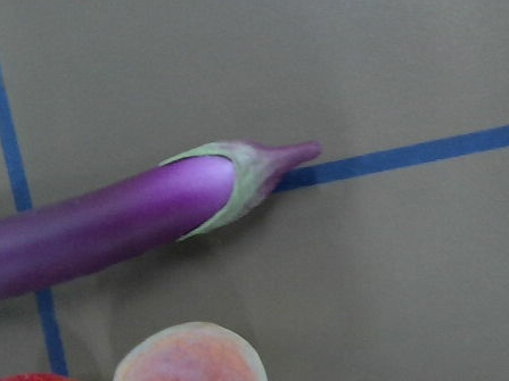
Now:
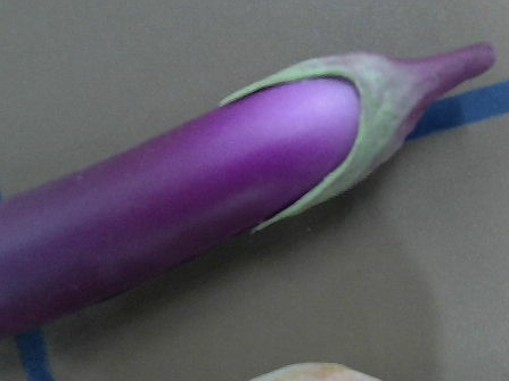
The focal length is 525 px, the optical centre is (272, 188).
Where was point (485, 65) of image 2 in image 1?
[314, 154]
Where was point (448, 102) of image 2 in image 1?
[307, 170]
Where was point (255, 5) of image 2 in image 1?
[195, 99]
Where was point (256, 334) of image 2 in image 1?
[182, 304]
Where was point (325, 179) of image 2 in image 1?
[215, 214]
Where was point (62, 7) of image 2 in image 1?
[77, 90]
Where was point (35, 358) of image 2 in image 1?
[46, 308]
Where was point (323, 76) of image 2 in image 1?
[217, 155]
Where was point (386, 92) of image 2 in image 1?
[250, 168]
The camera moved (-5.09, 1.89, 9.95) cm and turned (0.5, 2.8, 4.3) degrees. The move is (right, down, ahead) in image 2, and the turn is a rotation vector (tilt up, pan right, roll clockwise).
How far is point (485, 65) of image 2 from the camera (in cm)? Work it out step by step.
In image 1: (314, 154)
Lens distortion: small
With the camera's turn undone = (314, 154) rotated by (-0.5, -2.8, -4.3) degrees = (286, 157)
Disparity in x = 286 - 485 = -199 px
Pixels from centre = 286 - 272 = 14 px
Depth = (focal length * move right - pixels from centre * move ahead) / disparity = (525 * (-5.09) - 14 * 9.95) / (-199) = (-2672.25 - 139.3) / (-199) = -2811.55 / (-199) = 14.1 cm
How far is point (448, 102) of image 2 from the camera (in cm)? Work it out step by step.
In image 1: (307, 170)
Lens distortion: small
With the camera's turn undone = (307, 170) rotated by (-0.5, -2.8, -4.3) degrees = (280, 173)
Disparity in x = 280 - 448 = -168 px
Pixels from centre = 280 - 272 = 8 px
Depth = (focal length * move right - pixels from centre * move ahead) / disparity = (525 * (-5.09) - 8 * 9.95) / (-168) = (-2672.25 - 79.6) / (-168) = -2751.85 / (-168) = 16.4 cm
